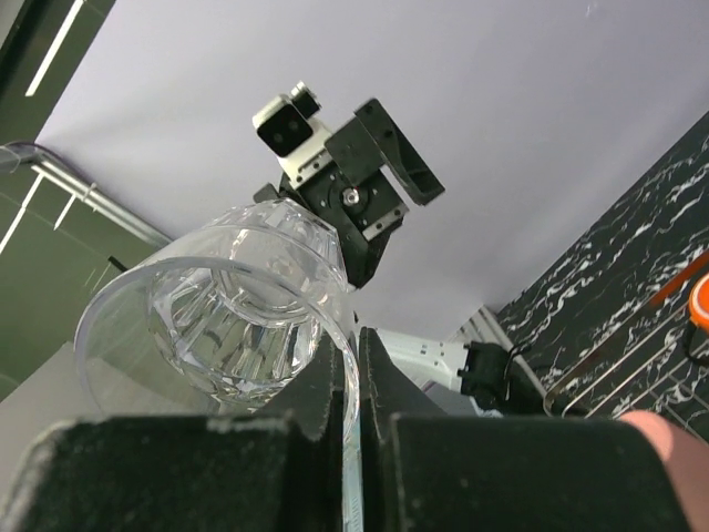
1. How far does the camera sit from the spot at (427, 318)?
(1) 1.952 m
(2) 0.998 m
2
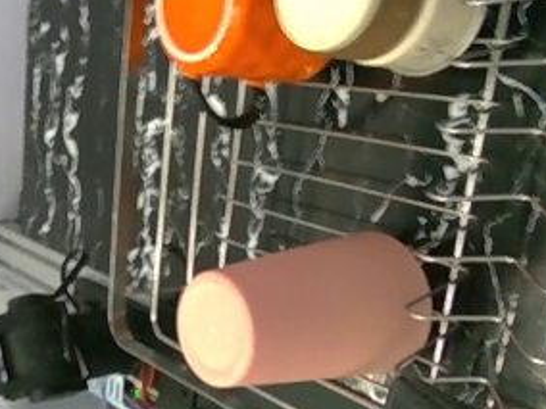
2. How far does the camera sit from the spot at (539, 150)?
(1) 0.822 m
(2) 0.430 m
2
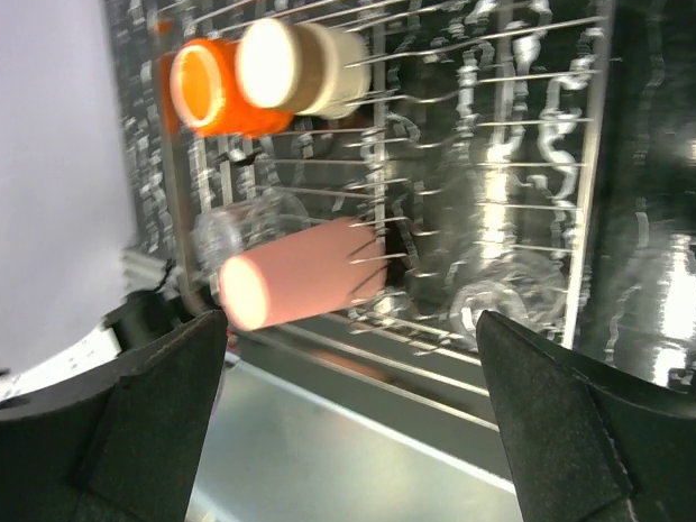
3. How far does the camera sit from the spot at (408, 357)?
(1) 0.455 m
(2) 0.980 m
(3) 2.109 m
1
